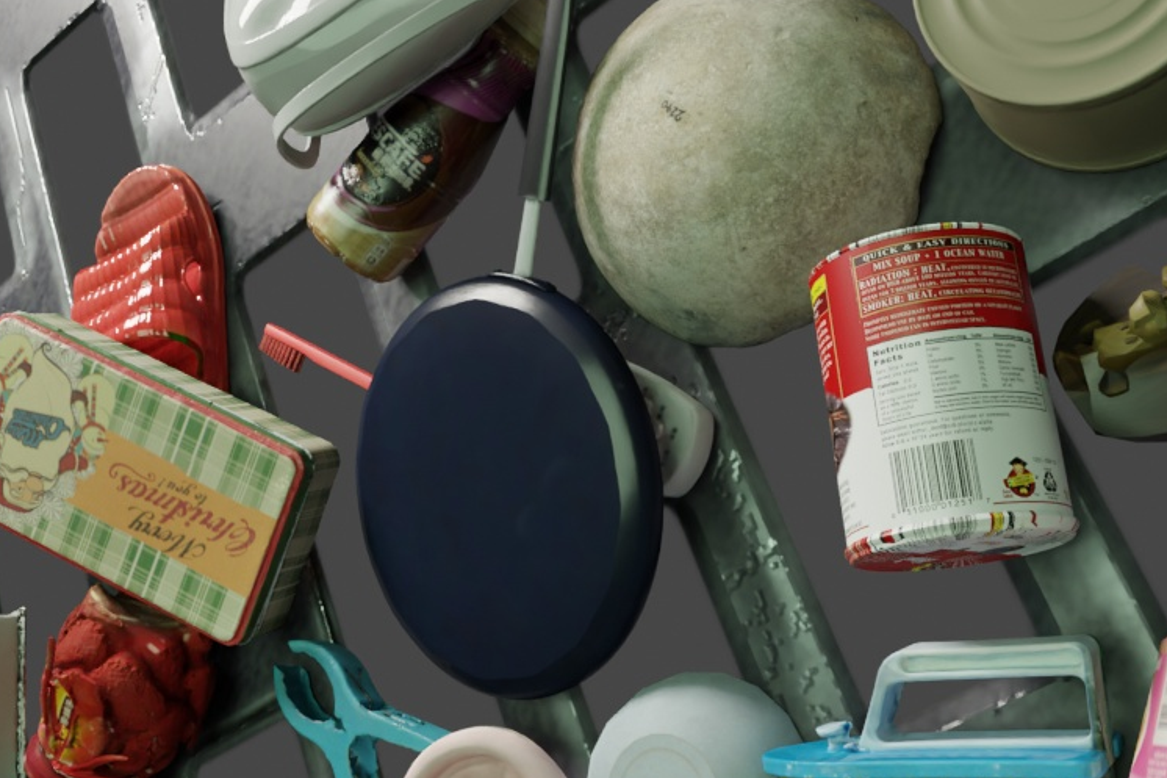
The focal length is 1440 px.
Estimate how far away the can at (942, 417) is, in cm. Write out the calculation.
Opposite edges: (912, 226), (962, 566)
Physical size ≈ 13.4 cm
Apparent size = √((962 − 912)² + (566 − 226)²) = 344 px
Depth = focal length × physical size / apparent size = 1440 × 13.4 / 344 = 56.1 cm
